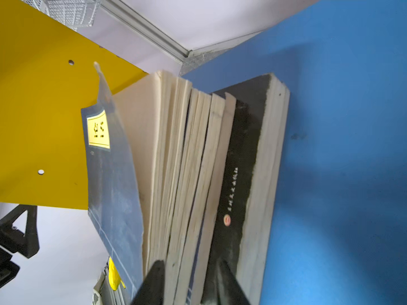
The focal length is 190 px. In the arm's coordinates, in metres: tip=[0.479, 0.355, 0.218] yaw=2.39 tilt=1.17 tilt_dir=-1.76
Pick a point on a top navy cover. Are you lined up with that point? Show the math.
Top navy cover: pixel (112, 181)
Going straight down, the gripper lands at: (186, 270)
Gap right in the image: about -0.070 m
Gap up in the image: about 0.059 m
Image right, in the arm's axes = (cos(yaw), sin(yaw)) = (cos(2.39), sin(2.39)) = (-0.731, 0.683)
Image up, in the arm's axes = (-sin(yaw), cos(yaw)) = (-0.683, -0.731)
Move = gap right * image right + gap up * image up = -0.070 * (-0.731, 0.683) + 0.059 * (-0.683, -0.731) = (0.011, -0.091) m
Target = tip + move = (0.479, 0.355) + (0.011, -0.091) = (0.490, 0.264) m
Distance to move = sqrt(0.011^2 + (-0.091)^2) = 0.092 m
Lined up (within 0.02 m)? 0.092 >= 0.02, so no
